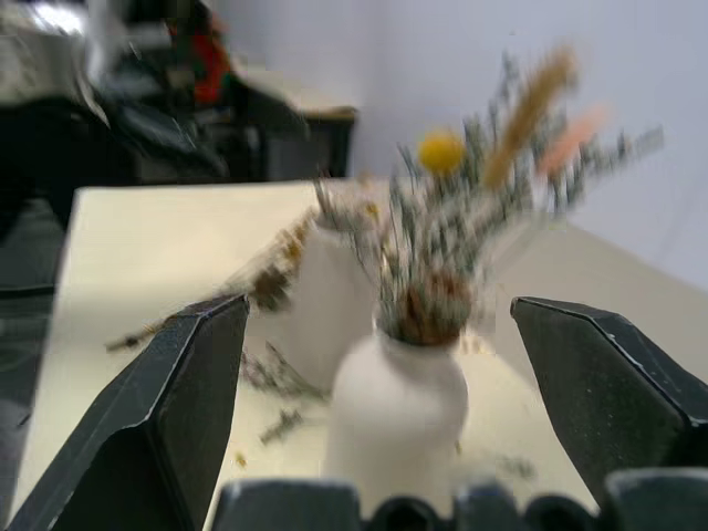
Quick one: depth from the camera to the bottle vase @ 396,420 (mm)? 219
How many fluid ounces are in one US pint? 16 US fluid ounces
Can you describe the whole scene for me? White vases with dried flowers are on a pale table, with some loose sprigs scattered around them. Dark gripper fingers reach in from both sides near the bottom of the view. Behind the table there is a plain, pale wall and a blurry, cluttered area with dark items.
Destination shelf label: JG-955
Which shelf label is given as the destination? The destination shelf label is JG-955.
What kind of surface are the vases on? They are on a pale, cream-coloured tabletop.
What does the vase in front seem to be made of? It seems to be made of white ceramic.
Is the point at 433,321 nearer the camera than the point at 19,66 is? yes
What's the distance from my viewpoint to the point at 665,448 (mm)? 60
